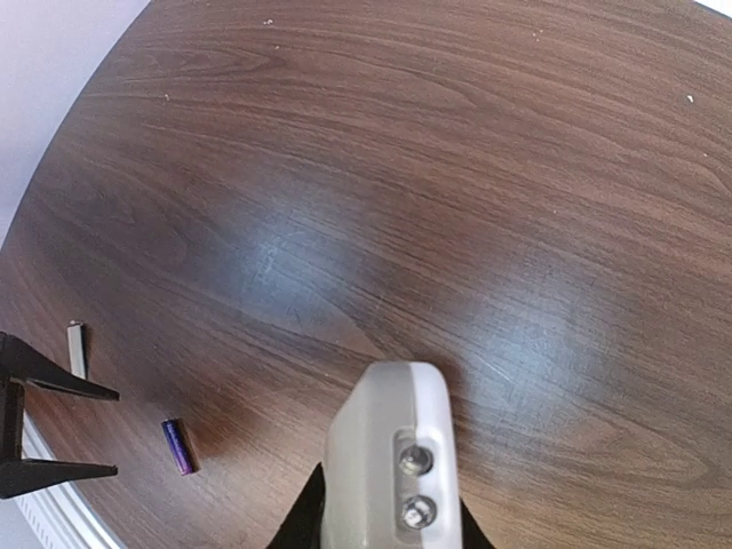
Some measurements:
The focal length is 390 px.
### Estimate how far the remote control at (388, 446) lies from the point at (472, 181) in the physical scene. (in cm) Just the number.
21.6

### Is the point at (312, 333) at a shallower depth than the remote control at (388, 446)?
no

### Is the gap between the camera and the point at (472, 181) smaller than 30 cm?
yes

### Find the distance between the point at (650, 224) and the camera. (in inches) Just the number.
8.1

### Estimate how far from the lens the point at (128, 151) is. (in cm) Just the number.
35.8

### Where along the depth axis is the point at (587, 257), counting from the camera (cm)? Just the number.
21.2

